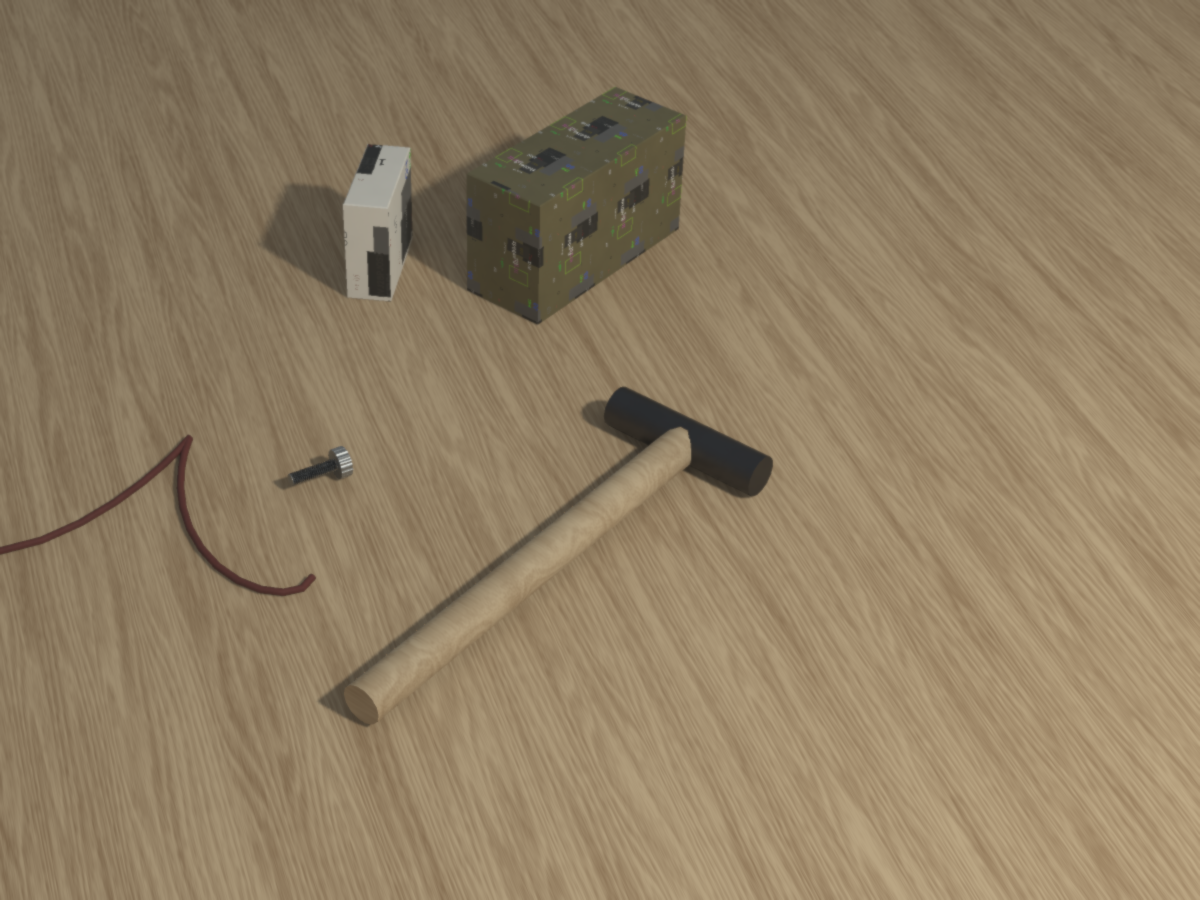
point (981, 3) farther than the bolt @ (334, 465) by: 1.8 feet
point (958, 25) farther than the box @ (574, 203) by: 1.3 feet
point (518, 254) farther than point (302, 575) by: 0.6 feet
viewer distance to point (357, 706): 3.5 feet
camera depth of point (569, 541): 3.8 feet
